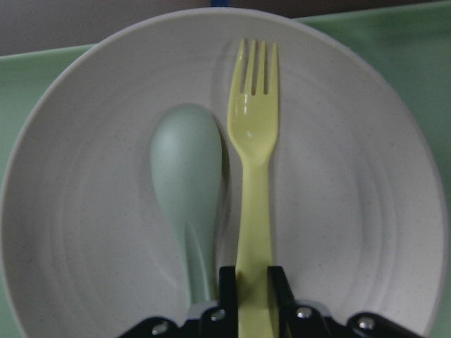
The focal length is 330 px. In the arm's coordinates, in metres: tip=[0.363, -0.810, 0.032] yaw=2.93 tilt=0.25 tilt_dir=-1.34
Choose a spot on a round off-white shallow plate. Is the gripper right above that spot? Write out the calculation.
Round off-white shallow plate: pixel (91, 263)
Spot straight below the gripper: (251, 287)
Offset right in the image ~ -0.084 m
Offset up in the image ~ 0.011 m
Image right, in the arm's axes = (cos(yaw), sin(yaw)) = (cos(2.93), sin(2.93)) = (-0.978, 0.210)
Image up, in the arm's axes = (-sin(yaw), cos(yaw)) = (-0.210, -0.978)
Move = offset right * image right + offset up * image up = -0.084 * (-0.978, 0.210) + 0.011 * (-0.210, -0.978) = (0.080, -0.028) m
Goal = tip + move = (0.363, -0.810) + (0.080, -0.028) = (0.443, -0.838) m
Length of the move = sqrt(0.080**2 + (-0.028)**2) = 0.085 m
Lined up (within 0.02 m)? 0.085 >= 0.02, so no
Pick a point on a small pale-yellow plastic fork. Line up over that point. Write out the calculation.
Small pale-yellow plastic fork: pixel (252, 119)
Spot straight below the gripper: (251, 287)
Offset right in the image ~ 0.004 m
Offset up in the image ~ 0.083 m
Image right, in the arm's axes = (cos(yaw), sin(yaw)) = (cos(2.93), sin(2.93)) = (-0.978, 0.210)
Image up, in the arm's axes = (-sin(yaw), cos(yaw)) = (-0.210, -0.978)
Move = offset right * image right + offset up * image up = 0.004 * (-0.978, 0.210) + 0.083 * (-0.210, -0.978) = (-0.021, -0.080) m
Goal = tip + move = (0.363, -0.810) + (-0.021, -0.080) = (0.342, -0.890) m
Length of the move = sqrt((-0.021)**2 + (-0.080)**2) = 0.083 m
Lined up before the move (within 0.02 m)? 0.083 >= 0.02, so no
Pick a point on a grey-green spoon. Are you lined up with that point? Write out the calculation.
Grey-green spoon: pixel (185, 146)
Spot straight below the gripper: (251, 287)
Offset right in the image ~ -0.028 m
Offset up in the image ~ 0.068 m
Image right, in the arm's axes = (cos(yaw), sin(yaw)) = (cos(2.93), sin(2.93)) = (-0.978, 0.210)
Image up, in the arm's axes = (-sin(yaw), cos(yaw)) = (-0.210, -0.978)
Move = offset right * image right + offset up * image up = -0.028 * (-0.978, 0.210) + 0.068 * (-0.210, -0.978) = (0.013, -0.072) m
Goal = tip + move = (0.363, -0.810) + (0.013, -0.072) = (0.376, -0.882) m
Length of the move = sqrt(0.013**2 + (-0.072)**2) = 0.073 m
Lined up (within 0.02 m)? 0.073 >= 0.02, so no
